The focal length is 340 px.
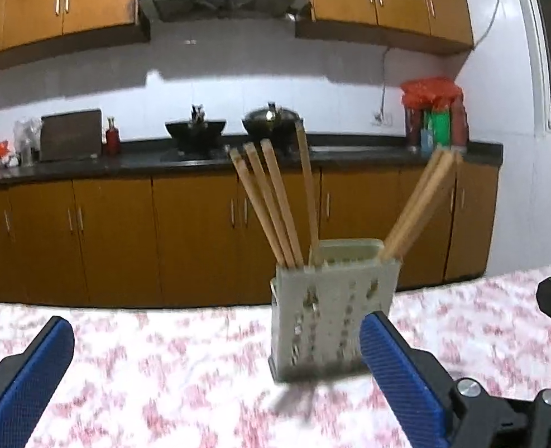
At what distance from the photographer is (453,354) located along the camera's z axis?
401 millimetres

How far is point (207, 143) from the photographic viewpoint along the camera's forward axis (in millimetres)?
1665

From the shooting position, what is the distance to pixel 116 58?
1.767 metres

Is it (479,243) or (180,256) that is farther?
(479,243)

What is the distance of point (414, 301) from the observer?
0.551 m

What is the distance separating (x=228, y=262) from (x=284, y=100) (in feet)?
3.475

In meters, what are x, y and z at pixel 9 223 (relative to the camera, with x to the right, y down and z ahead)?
(-1.318, 0.002, 1.347)

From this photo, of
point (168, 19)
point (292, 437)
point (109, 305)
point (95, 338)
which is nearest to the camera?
point (292, 437)

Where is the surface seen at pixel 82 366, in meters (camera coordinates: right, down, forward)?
(-0.231, 0.180, 0.351)

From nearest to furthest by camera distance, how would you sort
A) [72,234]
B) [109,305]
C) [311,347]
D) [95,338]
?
[311,347] → [95,338] → [72,234] → [109,305]

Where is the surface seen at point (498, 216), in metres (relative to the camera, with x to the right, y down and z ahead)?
(1.398, -0.038, 1.816)

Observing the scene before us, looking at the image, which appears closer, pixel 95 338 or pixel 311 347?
pixel 311 347

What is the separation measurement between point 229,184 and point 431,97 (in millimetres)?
1416

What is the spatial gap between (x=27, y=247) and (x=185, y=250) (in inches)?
32.54

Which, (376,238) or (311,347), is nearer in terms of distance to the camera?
(311,347)

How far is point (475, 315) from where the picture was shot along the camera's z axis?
1.623 feet

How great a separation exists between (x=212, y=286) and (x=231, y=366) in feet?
4.151

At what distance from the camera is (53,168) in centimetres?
147.6

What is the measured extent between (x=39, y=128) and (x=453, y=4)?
2.767 m

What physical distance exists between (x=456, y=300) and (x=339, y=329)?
0.322 m

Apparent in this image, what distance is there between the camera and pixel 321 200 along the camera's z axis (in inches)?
63.26

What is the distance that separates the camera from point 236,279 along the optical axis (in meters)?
1.635

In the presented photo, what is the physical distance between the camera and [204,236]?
5.079 ft
